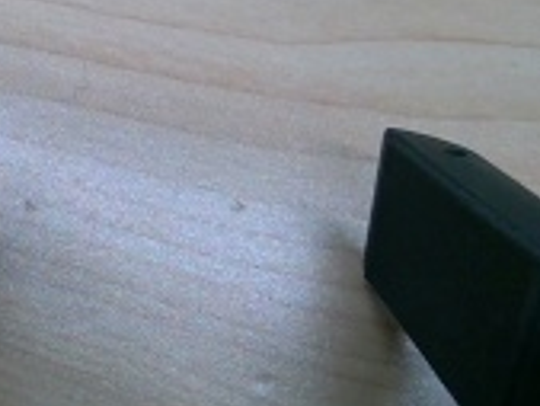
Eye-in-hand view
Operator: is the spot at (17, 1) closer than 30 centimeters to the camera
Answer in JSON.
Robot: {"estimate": true}
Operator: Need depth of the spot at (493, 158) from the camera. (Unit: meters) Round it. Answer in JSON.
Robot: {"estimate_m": 0.13}
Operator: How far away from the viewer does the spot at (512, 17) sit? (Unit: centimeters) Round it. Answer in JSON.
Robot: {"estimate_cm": 14}
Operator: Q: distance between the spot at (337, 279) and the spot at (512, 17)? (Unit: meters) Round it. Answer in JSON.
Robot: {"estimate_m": 0.07}
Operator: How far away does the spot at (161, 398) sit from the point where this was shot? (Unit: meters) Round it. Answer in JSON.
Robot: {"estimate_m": 0.10}
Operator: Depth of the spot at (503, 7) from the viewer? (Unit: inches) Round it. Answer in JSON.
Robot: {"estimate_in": 6}
